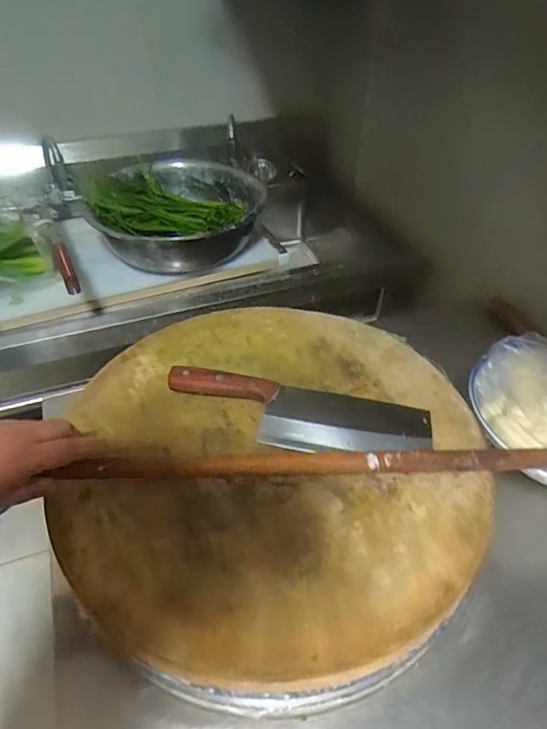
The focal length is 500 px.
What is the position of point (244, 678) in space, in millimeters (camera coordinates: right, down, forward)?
(-22, 242, 386)

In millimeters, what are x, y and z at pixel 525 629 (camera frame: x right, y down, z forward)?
(258, 271, 511)

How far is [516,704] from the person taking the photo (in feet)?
1.528

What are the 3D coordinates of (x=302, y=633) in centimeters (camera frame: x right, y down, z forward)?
(2.4, 21.8, 40.4)

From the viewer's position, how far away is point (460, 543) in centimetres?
45.3

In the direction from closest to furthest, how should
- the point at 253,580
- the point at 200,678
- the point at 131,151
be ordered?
the point at 200,678
the point at 253,580
the point at 131,151

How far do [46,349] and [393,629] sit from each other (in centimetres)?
74.1

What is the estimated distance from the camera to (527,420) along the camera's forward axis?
0.585 meters

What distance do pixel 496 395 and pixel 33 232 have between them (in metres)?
0.805

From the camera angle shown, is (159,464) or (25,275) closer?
(159,464)

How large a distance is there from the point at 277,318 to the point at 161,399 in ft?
0.677

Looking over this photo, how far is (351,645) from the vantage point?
1.301ft

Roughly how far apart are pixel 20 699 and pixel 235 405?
104.0cm

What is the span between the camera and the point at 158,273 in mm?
942

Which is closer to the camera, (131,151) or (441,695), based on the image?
(441,695)

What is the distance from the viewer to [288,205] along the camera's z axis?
1.355 meters

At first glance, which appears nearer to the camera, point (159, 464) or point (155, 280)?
point (159, 464)

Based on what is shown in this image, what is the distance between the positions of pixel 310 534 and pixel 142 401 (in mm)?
251

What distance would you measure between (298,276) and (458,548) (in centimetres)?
65.1

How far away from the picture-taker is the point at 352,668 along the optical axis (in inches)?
15.43

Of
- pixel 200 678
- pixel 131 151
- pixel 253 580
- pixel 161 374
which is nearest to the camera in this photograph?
pixel 200 678

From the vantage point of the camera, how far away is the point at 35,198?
110.3 cm

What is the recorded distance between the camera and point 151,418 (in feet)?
1.855
